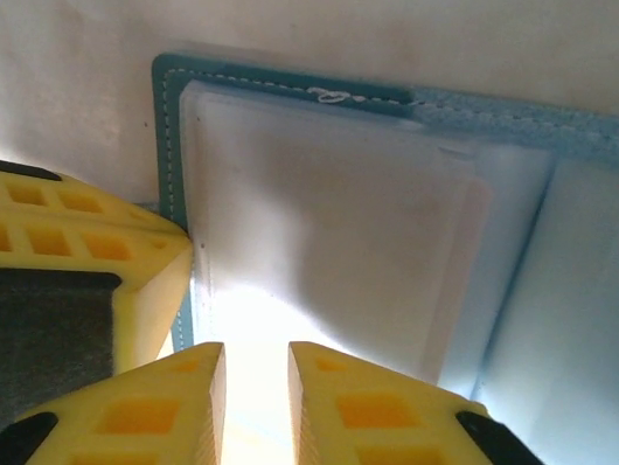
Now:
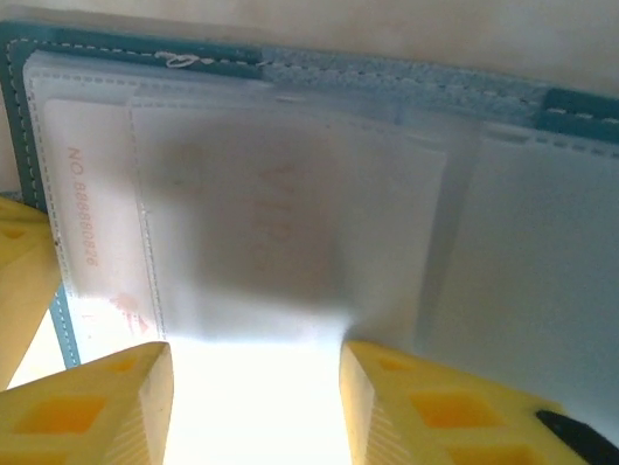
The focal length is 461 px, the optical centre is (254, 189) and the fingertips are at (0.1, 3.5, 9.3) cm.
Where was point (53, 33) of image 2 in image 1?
[208, 65]
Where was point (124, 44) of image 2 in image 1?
[276, 79]
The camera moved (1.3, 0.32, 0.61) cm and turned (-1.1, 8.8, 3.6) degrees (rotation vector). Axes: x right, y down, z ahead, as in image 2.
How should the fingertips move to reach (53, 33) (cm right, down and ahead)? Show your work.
Match in image 1: (208, 65)
Lens distortion: small
Without the rotation = (208, 65) rotated by (1.1, -8.8, -3.6) degrees = (126, 57)
Disparity in x = 126 - 53 = 73 px
Pixels from centre = 126 - 254 = -128 px
Depth = (focal length * move right - pixels from centre * move ahead) / disparity = (461 * 1.3 - (-128) * 0.61) / 73 = (599.3 - (-78.08)) / 73 = 677.38 / 73 = 9.3 cm
Right of the camera = (x - centre x) * depth / focal length = (53 - 254) * 9.3 / 461 = -4.1 cm
Down from the camera = (y - centre y) * depth / focal length = (33 - 189) * 9.3 / 461 = -3.1 cm
Offset = (right, down, depth) - fingertips = (-4.1, -3.1, 9.3) - (0.1, 3.5, 9.3) = (-4.2, -6.6, 0.0) cm
Between the fingers? no
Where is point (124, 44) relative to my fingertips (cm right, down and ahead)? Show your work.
Match in image 1: (276, 79)
Lens distortion: small
Without the rotation = (276, 79) rotated by (1.1, -8.8, -3.6) degrees = (198, 70)
Disparity in x = 198 - 124 = 74 px
Pixels from centre = 198 - 254 = -56 px
Depth = (focal length * move right - pixels from centre * move ahead) / disparity = (461 * 1.3 - (-56) * 0.61) / 74 = (599.3 - (-34.16)) / 74 = 633.46 / 74 = 8.6 cm
Right of the camera = (x - centre x) * depth / focal length = (124 - 254) * 8.6 / 461 = -2.4 cm
Down from the camera = (y - centre y) * depth / focal length = (44 - 189) * 8.6 / 461 = -2.7 cm
Offset = (right, down, depth) - fingertips = (-2.4, -2.7, 8.6) - (0.1, 3.5, 9.3) = (-2.5, -6.2, -0.7) cm
Between the fingers? no
